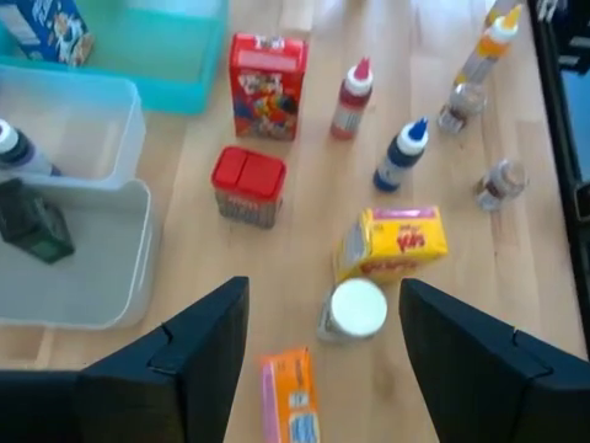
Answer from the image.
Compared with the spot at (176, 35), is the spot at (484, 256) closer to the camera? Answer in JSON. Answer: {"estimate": true}
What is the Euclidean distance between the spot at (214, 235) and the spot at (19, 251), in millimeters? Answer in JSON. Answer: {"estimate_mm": 205}
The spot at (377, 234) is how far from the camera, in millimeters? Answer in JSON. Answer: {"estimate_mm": 320}
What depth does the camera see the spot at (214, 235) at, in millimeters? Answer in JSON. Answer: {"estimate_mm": 441}
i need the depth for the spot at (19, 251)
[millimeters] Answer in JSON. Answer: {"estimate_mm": 410}
